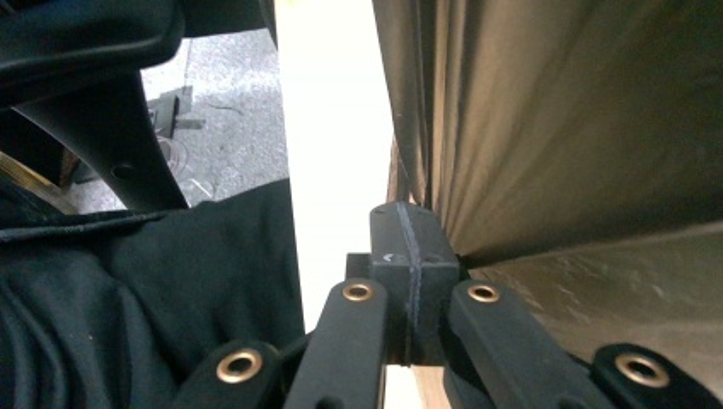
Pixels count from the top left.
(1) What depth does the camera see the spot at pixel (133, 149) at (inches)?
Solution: ~14.0 inches
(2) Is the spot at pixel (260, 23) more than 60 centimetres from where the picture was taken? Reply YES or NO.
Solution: YES
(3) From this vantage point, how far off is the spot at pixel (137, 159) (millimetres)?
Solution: ~367 millimetres
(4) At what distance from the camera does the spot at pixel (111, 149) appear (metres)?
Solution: ~0.346 metres
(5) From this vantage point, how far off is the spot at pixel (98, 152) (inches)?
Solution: ~13.6 inches
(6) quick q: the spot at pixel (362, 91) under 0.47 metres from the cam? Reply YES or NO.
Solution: YES
